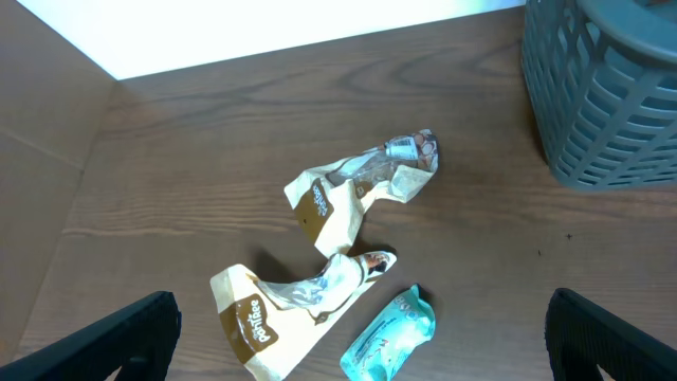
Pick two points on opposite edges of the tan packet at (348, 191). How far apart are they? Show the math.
True size: about 22.1 cm
Edge pixels: (303, 229), (425, 129)
Size in the image = sqrt((425 - 303)^2 + (229 - 129)^2) = 158 px
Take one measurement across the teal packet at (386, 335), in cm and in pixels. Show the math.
True size: about 5.3 cm
Edge pixels: (372, 321), (408, 356)
Size in the image = sqrt((408 - 372)^2 + (356 - 321)^2) = 50 px
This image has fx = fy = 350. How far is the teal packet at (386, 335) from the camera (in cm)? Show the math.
Distance = focal length * true size / size in the image = 350 * 5.3 / 50 = 37.1 cm
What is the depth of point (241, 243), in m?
0.503
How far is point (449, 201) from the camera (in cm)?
44.3
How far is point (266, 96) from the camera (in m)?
0.602
